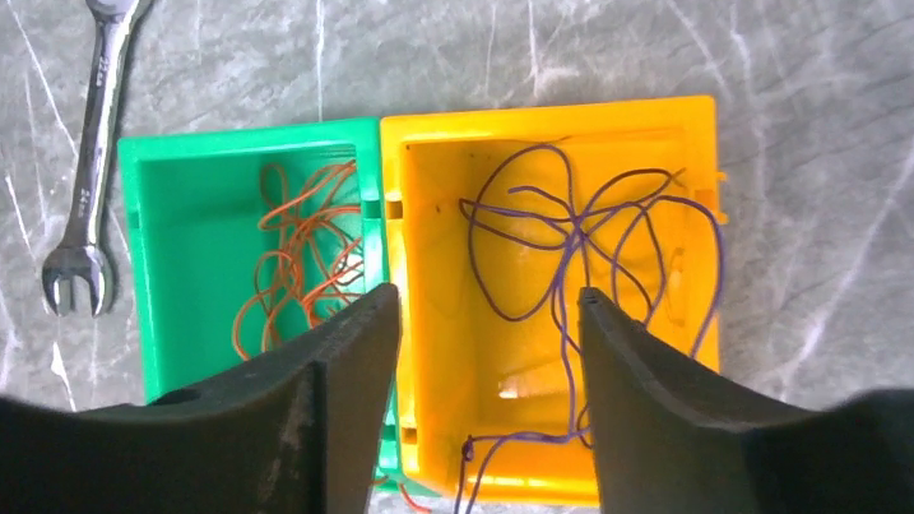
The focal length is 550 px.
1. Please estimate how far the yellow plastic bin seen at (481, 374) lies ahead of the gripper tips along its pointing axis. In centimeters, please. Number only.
4.3
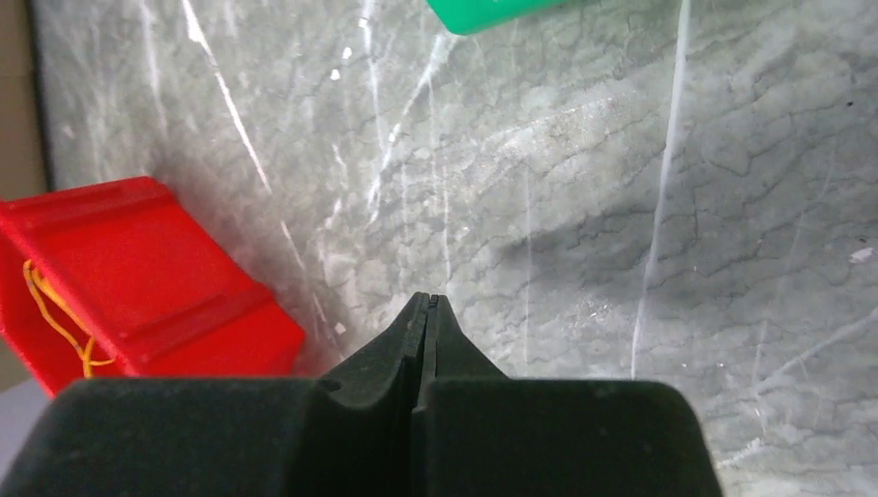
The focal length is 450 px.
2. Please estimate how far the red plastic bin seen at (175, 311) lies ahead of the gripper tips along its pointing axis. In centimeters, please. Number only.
2.8
